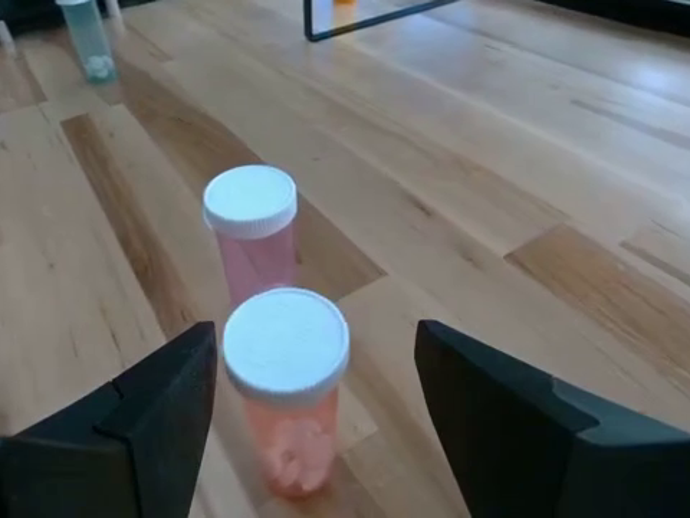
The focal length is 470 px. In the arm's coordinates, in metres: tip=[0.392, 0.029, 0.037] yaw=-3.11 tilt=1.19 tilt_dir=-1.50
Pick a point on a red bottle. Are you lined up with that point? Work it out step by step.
Red bottle: pixel (285, 387)
Going straight down, the gripper lands at: (325, 337)
Offset right in the image ≈ -0.008 m
Offset up in the image ≈ -0.020 m
Image right, in the arm's axes = (cos(yaw), sin(yaw)) = (cos(-3.11), sin(-3.11)) = (-1.000, -0.032)
Image up, in the arm's axes = (-sin(yaw), cos(yaw)) = (0.032, -1.000)
Move = offset right × image right + offset up × image up = -0.008 × (-1.000, -0.032) + (-0.020) × (0.032, -1.000) = (0.007, 0.020) m
Target = tip + move = (0.392, 0.029) + (0.007, 0.020) = (0.399, 0.049) m
Length of the move = √(0.007² + 0.020²) = 0.021 m
Lined up (within 0.02 m)? 0.021 ≥ 0.02, so no
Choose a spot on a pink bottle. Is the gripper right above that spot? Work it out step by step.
Pink bottle: pixel (252, 232)
Going straight down, the gripper lands at: (325, 337)
Offset right in the image ≈ -0.017 m
Offset up in the image ≈ 0.031 m
Image right, in the arm's axes = (cos(yaw), sin(yaw)) = (cos(-3.11), sin(-3.11)) = (-1.000, -0.032)
Image up, in the arm's axes = (-sin(yaw), cos(yaw)) = (0.032, -1.000)
Move = offset right × image right + offset up × image up = -0.017 × (-1.000, -0.032) + 0.031 × (0.032, -1.000) = (0.018, -0.030) m
Target = tip + move = (0.392, 0.029) + (0.018, -0.030) = (0.410, -0.001) m
Length of the move = √(0.018² + (-0.030)²) = 0.035 m
Lined up (within 0.02 m)? 0.035 ≥ 0.02, so no
